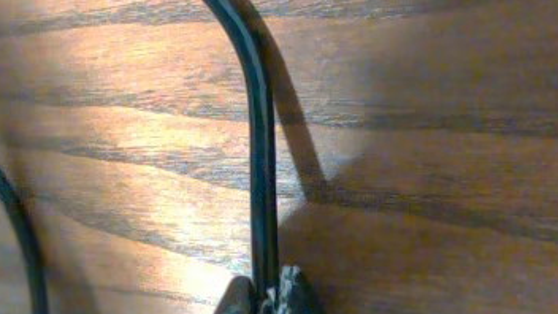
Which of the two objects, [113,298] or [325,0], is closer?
[325,0]

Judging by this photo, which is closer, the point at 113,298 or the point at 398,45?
the point at 398,45

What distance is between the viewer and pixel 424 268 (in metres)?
0.086

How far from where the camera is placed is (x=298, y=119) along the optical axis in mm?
91

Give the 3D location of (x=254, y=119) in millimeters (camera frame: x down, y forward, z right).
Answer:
(-7, 92, -4)

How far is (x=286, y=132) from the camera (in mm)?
92

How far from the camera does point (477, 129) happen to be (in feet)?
0.255

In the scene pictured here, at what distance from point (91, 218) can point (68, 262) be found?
0.016 metres

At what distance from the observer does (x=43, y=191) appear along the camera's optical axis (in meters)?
0.126

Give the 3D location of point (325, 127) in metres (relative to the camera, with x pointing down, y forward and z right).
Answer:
(-0.005, 0.089, 0.008)

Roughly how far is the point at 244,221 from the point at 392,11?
47 mm

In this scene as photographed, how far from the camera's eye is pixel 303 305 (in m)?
0.080

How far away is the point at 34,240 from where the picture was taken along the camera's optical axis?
13.2 centimetres

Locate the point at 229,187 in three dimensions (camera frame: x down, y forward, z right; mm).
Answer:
(6, 100, -10)

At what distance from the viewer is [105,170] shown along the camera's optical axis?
115mm

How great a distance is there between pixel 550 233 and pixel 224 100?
0.191 feet

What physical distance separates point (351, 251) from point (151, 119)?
0.048m

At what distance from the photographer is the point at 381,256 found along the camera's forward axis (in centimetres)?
8.9

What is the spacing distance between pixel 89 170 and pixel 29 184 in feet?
0.075

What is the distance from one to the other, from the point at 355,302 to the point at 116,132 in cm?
6.1

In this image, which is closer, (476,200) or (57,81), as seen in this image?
(476,200)
